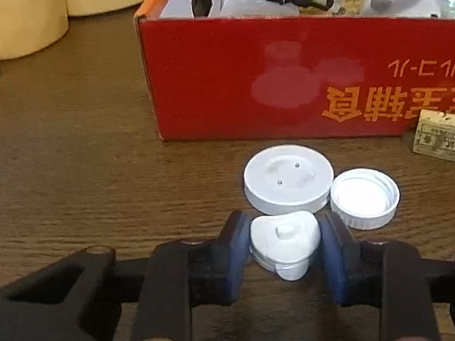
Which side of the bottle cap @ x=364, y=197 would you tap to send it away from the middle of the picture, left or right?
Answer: Left
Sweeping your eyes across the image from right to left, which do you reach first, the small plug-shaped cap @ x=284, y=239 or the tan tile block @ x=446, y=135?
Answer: The tan tile block
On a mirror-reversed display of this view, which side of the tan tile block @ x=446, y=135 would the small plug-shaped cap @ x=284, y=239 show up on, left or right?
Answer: Right
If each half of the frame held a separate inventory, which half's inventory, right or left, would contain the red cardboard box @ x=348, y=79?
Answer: Right
